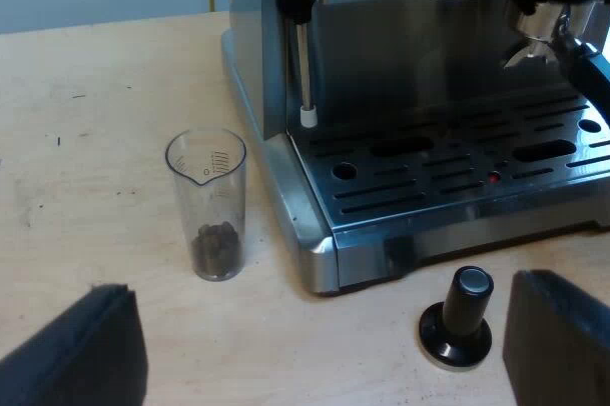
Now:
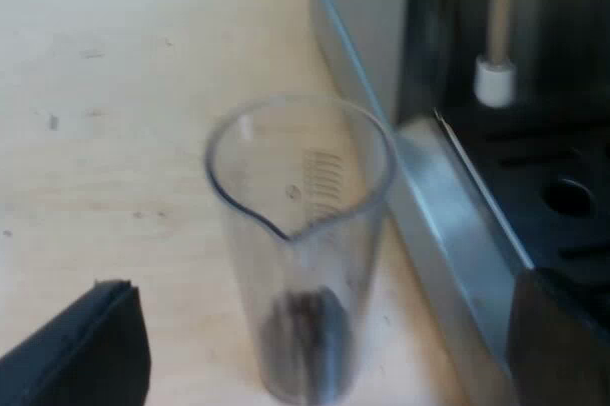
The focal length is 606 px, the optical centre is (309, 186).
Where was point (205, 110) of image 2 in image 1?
[156, 131]
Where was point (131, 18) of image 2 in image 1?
[101, 70]
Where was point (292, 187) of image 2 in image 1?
[205, 168]
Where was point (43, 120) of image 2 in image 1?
[53, 140]
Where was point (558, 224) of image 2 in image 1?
[338, 184]
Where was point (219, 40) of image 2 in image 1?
[162, 84]
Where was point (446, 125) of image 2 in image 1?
[291, 137]
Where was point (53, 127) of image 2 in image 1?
[59, 144]
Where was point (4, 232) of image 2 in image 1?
[39, 206]
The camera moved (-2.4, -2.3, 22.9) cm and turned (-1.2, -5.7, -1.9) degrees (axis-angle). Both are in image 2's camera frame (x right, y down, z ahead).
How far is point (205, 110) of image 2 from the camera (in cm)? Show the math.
Same point in image 1: (156, 131)
Lens distortion: small
With the camera's turn undone = (156, 131) rotated by (1.2, 5.7, 1.9) degrees = (221, 115)
Shift in x = 221 - 205 = 16 px
Pixels from centre = 221 - 309 = -88 px
Depth = (focal length · move right - pixels from centre · move ahead) / shift = (606 · (-2.4) - (-88) · 22.9) / 16 = (-1454.4 - (-2015.2)) / 16 = 560.8 / 16 = 35.0 cm
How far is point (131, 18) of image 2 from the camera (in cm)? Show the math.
Same point in image 1: (101, 70)
Lens distortion: small
With the camera's turn undone = (101, 70) rotated by (1.2, 5.7, 1.9) degrees = (170, 55)
Shift in x = 170 - 131 = 39 px
Pixels from centre = 170 - 309 = -139 px
Depth = (focal length · move right - pixels from centre · move ahead) / shift = (606 · (-2.4) - (-139) · 22.9) / 39 = (-1454.4 - (-3183.1)) / 39 = 1728.7 / 39 = 44.3 cm
